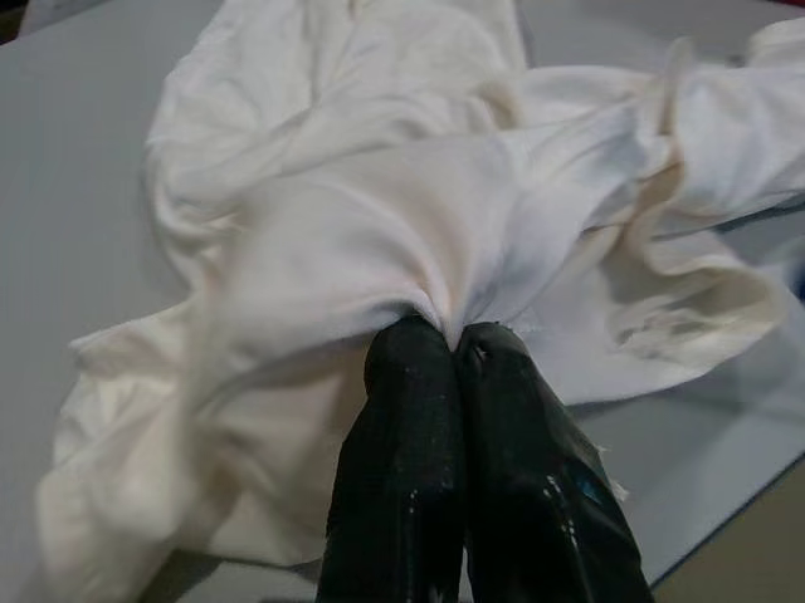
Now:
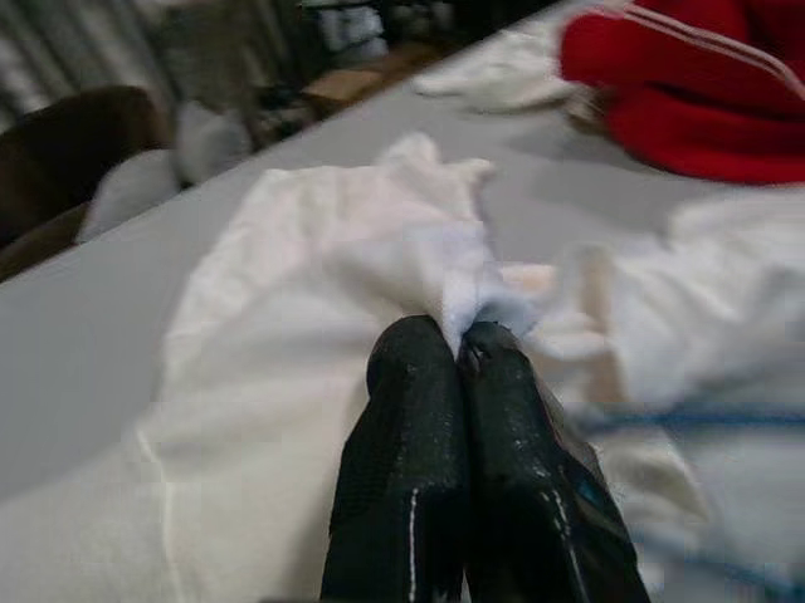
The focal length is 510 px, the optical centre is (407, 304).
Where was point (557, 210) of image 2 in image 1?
[619, 29]
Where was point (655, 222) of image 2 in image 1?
[739, 49]
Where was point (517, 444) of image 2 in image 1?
on the gripper
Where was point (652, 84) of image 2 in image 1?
out of view
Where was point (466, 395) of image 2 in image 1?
on the gripper
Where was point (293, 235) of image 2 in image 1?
[297, 35]
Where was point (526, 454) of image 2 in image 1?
on the gripper
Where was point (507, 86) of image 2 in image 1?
out of view
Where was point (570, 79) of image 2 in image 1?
out of view
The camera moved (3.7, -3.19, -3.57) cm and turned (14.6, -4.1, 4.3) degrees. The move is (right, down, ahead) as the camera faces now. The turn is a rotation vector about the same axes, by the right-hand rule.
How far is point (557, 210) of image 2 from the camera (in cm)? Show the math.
In image 1: (619, 29)
Lens distortion: small
Corrected for the turn = (619, 29) rotated by (-14.6, 4.1, -4.3) degrees = (624, 159)
Shift in x = 624 − 557 = 67 px
Pixels from centre = 624 − 407 = 217 px
Depth = (focal length × move right − pixels from centre × move ahead) ÷ shift = (510 × 3.7 − 217 × (-3.57)) ÷ 67 = (1887 − (-774.69)) ÷ 67 = 2661.69 ÷ 67 = 39.7 cm
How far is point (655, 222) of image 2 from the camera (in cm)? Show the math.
In image 1: (739, 49)
Lens distortion: small
Corrected for the turn = (739, 49) rotated by (-14.6, 4.1, -4.3) degrees = (744, 165)
Shift in x = 744 − 655 = 89 px
Pixels from centre = 744 − 407 = 337 px
Depth = (focal length × move right − pixels from centre × move ahead) ÷ shift = (510 × 3.7 − 337 × (-3.57)) ÷ 89 = (1887 − (-1203.09)) ÷ 89 = 3090.09 ÷ 89 = 34.7 cm
